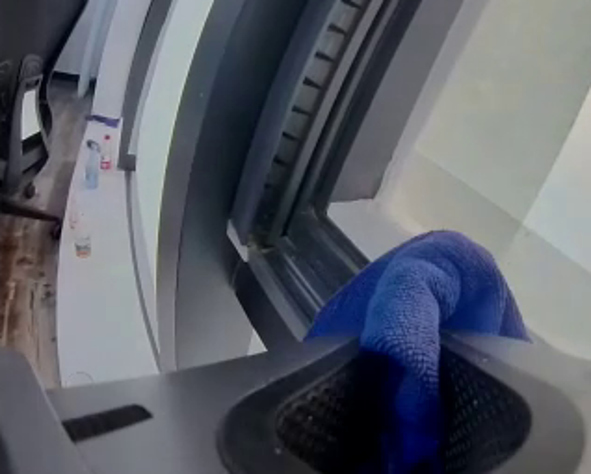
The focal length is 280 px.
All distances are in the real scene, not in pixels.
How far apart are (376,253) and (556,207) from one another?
0.099 metres

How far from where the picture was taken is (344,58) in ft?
0.395

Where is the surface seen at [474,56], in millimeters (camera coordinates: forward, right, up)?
(121, 99, 108)

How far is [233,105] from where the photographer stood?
0.490 feet

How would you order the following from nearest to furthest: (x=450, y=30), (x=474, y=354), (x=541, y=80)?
(x=474, y=354)
(x=541, y=80)
(x=450, y=30)

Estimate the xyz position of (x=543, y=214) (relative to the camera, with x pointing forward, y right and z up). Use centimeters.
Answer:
(10.3, 12.1, 0.8)

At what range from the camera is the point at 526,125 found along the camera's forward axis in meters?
0.103

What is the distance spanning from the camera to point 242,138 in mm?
162

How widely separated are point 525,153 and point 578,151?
1.13 inches

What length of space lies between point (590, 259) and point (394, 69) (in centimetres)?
14.2

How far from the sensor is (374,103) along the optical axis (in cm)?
13.2

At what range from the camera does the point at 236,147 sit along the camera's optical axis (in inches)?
6.49

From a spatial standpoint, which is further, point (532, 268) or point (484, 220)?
point (484, 220)

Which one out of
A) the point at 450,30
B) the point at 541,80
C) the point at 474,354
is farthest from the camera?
the point at 450,30

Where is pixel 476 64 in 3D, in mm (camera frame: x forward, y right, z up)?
(121, 99, 103)

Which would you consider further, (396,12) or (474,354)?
(396,12)

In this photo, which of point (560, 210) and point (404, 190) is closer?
point (560, 210)

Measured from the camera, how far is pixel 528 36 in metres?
0.092

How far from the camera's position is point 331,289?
14.4 cm

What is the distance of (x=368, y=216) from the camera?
0.172m

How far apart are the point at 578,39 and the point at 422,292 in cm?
15.3

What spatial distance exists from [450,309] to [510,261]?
66mm

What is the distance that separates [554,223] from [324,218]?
0.127 meters
